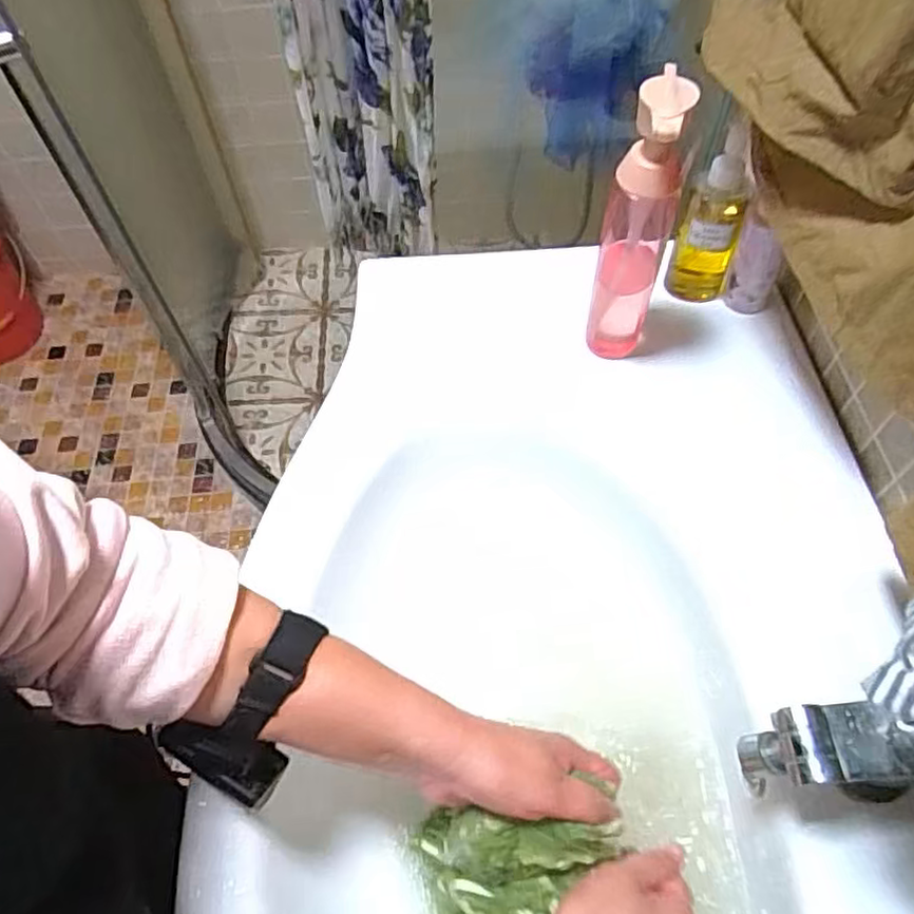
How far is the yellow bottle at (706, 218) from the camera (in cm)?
60.5
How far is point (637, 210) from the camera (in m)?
0.51
